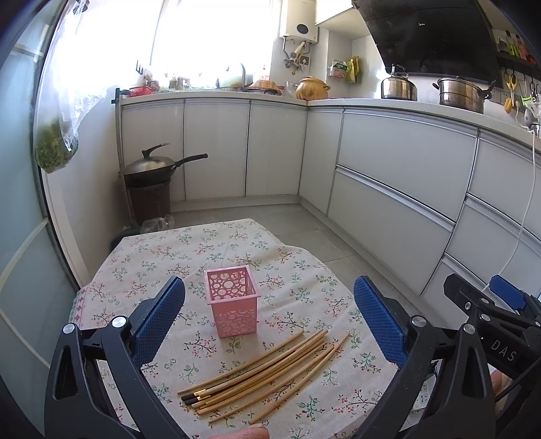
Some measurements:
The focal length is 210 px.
Input: What's the camera's distance to the spot at 372,200 in cm?
Output: 87.3 cm
Input: whether the spot at 216,157 is farther from the viewer than the pink basket
If something is missing from the image, reply "N/A".
Output: Yes
Input: Depth to the spot at 149,365, please. (in cm)
Output: 23.3 cm
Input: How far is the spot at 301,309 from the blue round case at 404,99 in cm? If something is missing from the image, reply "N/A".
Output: N/A
Input: At which pixel can you see a floral tablecloth, and how far away, in cm? If something is missing from the image, reply "N/A".
Output: 152,267, 44.4 cm
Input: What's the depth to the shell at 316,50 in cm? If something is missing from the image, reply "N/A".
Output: N/A
